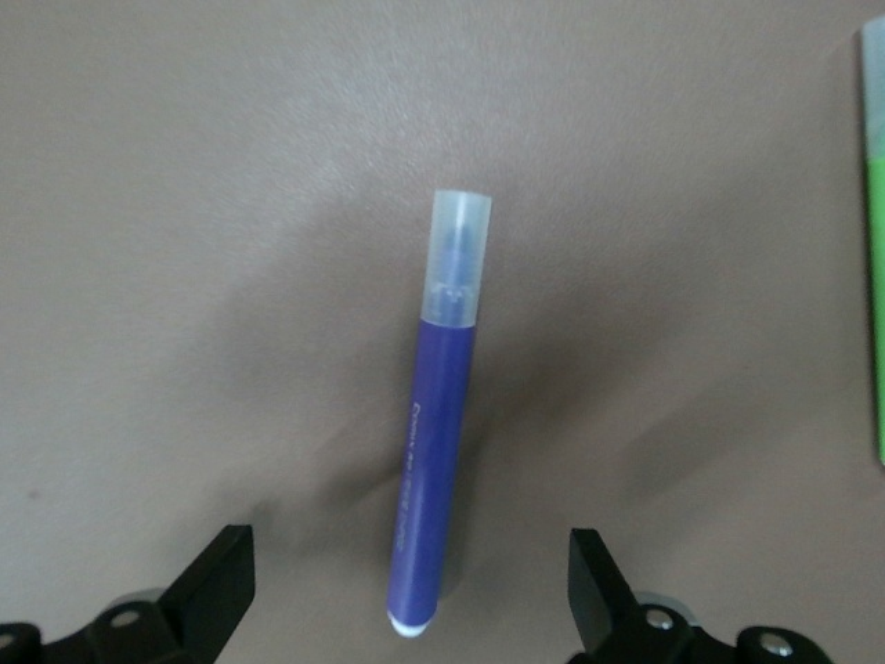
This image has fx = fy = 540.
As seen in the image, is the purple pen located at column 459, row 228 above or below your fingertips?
Above

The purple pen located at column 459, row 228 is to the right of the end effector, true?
Yes

